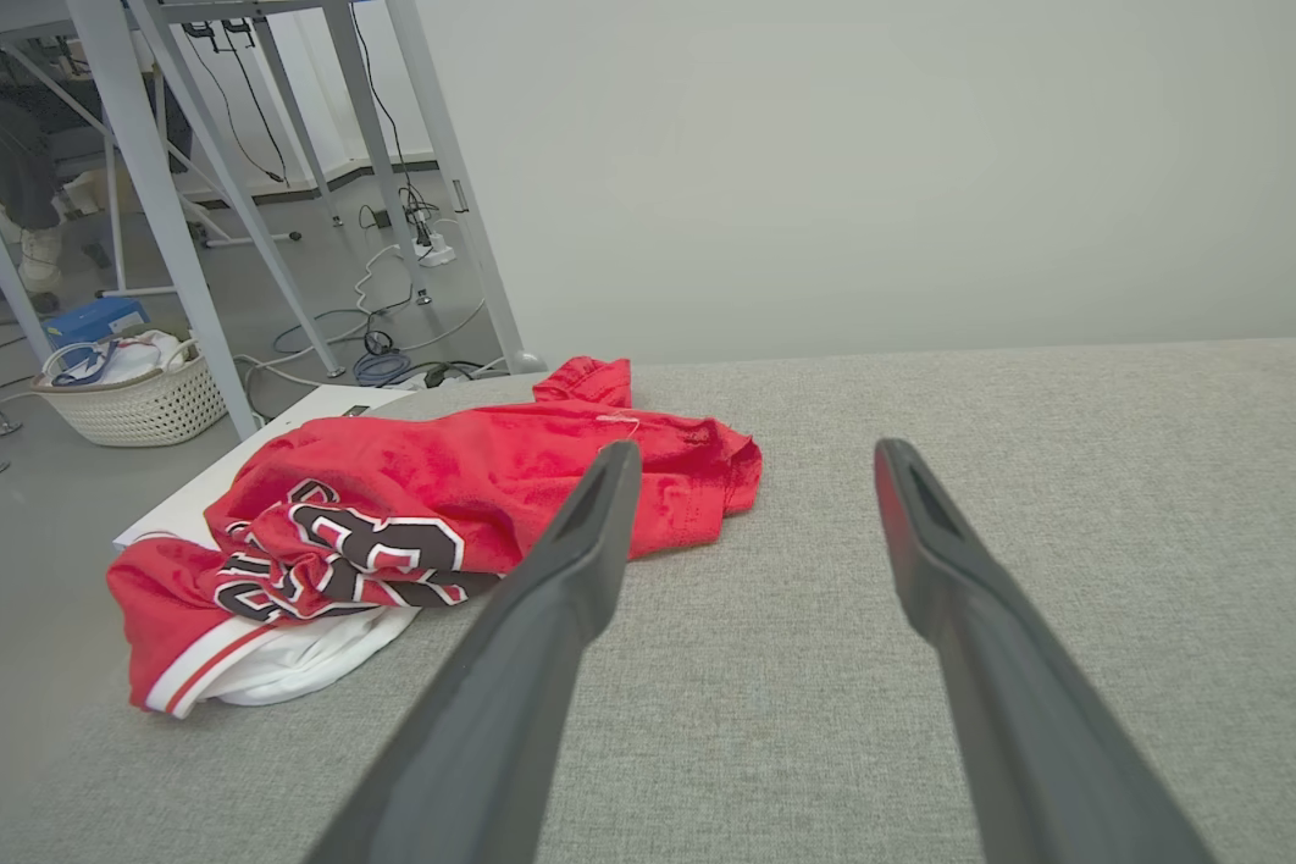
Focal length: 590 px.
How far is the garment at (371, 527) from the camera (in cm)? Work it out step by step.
Actual size: about 27.3 cm
Endpoints: (124, 609), (702, 418)
Apparent size = sqrt((702 - 124)^2 + (609 - 418)^2) = 609 px
Distance from the camera = focal length * actual size / apparent size = 590 * 27.3 / 609 = 26.4 cm
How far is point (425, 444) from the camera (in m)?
0.285
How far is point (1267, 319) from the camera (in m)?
0.664
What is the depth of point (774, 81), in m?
0.553
